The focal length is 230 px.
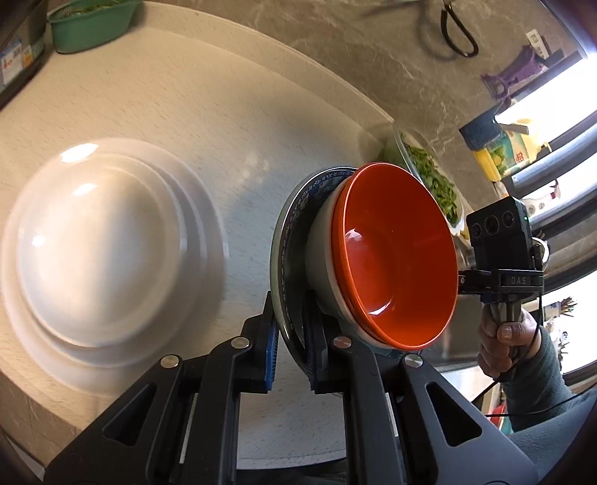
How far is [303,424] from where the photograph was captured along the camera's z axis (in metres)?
0.18

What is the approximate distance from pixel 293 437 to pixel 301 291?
0.17 meters

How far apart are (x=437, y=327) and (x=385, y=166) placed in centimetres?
10.6

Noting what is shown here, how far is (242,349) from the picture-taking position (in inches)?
2.90

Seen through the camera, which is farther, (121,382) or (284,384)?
(284,384)

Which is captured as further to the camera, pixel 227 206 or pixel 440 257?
pixel 227 206

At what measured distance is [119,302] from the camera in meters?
0.14

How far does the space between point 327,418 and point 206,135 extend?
0.34 metres

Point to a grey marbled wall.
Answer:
(336, 45)

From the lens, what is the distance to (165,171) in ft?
0.59

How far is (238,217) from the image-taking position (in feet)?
0.73

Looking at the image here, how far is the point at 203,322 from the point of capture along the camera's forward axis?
0.17 m

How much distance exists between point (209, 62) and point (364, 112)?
332 mm

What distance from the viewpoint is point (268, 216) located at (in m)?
0.24

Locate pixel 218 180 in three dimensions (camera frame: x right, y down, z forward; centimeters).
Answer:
(-7.7, -6.6, 22.5)

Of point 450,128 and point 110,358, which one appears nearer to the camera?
point 110,358

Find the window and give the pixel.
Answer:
(549, 101)

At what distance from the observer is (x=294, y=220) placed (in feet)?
0.39

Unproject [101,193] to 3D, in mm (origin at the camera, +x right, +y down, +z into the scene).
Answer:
(-168, -45, 148)
